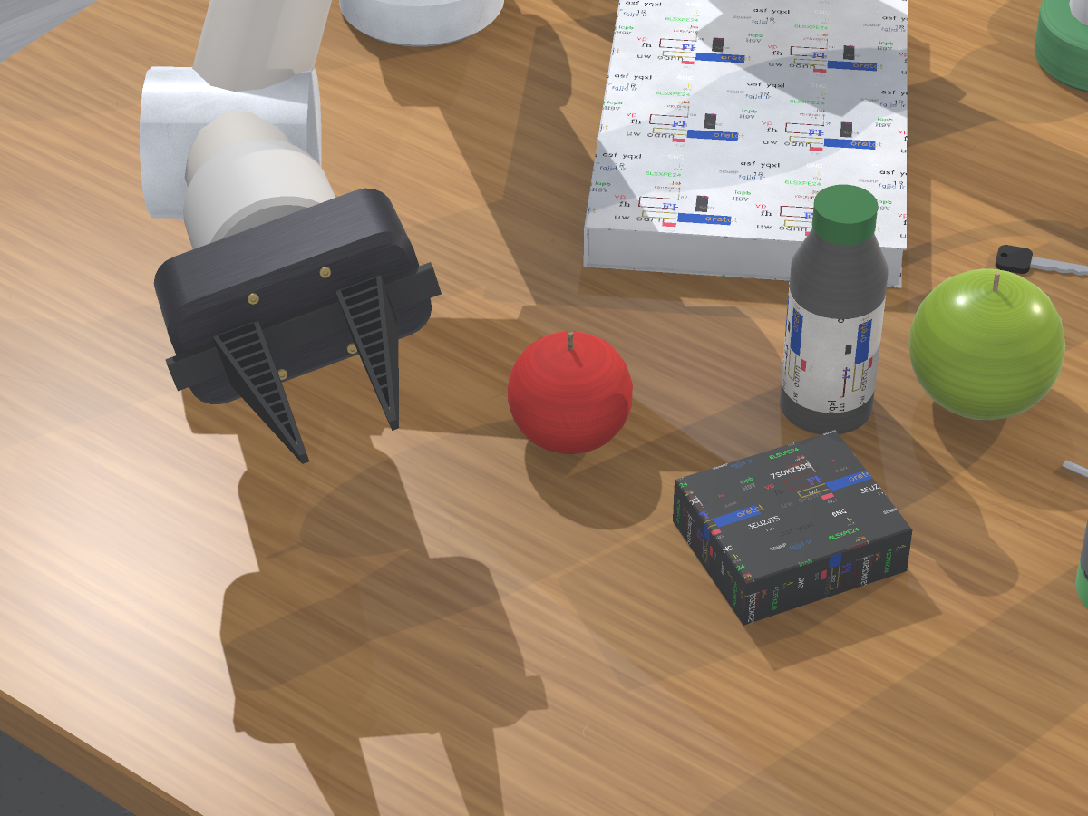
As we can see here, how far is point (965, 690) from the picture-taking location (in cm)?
114.8

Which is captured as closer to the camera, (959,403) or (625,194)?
(959,403)

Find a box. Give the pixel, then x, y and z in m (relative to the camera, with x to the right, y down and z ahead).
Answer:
(791, 526), at (0.114, 0.055, 1.184)

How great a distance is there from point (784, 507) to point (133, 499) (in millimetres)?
314

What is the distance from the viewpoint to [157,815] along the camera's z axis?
111.8cm

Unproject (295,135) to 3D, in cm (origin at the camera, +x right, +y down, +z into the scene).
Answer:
(-12.3, -13.5, 126.8)

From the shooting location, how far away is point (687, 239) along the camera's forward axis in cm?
135.3

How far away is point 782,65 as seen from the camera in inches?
57.57

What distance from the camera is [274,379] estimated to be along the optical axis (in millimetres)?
1103

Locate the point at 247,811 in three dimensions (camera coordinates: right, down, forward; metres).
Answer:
(-0.127, 0.173, 1.097)

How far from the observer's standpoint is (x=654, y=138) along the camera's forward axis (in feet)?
4.628

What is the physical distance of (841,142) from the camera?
1.407m

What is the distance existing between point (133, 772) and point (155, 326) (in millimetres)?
299

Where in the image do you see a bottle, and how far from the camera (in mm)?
(834,315), 1221 mm

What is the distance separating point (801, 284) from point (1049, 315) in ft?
0.416

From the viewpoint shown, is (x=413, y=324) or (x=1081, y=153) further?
(x=1081, y=153)

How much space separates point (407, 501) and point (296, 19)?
249mm

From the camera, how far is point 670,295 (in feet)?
4.439

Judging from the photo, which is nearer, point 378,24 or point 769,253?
point 769,253
